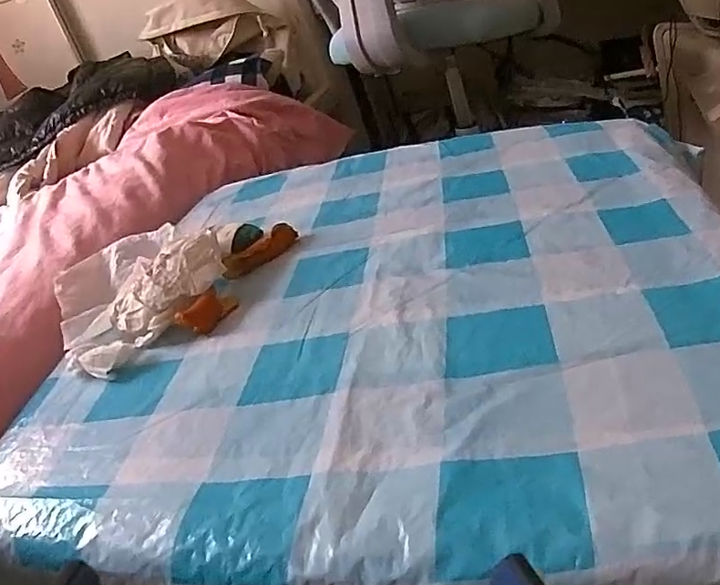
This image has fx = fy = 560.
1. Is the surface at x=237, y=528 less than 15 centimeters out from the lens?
nope
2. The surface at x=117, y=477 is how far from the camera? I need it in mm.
262 millimeters
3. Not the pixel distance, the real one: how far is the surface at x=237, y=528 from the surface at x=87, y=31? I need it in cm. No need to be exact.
164 centimeters
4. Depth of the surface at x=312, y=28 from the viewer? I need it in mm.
1298 millimeters
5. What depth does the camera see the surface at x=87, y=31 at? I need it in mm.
1388 millimeters
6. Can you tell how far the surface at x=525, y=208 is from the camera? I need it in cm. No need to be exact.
41 centimeters
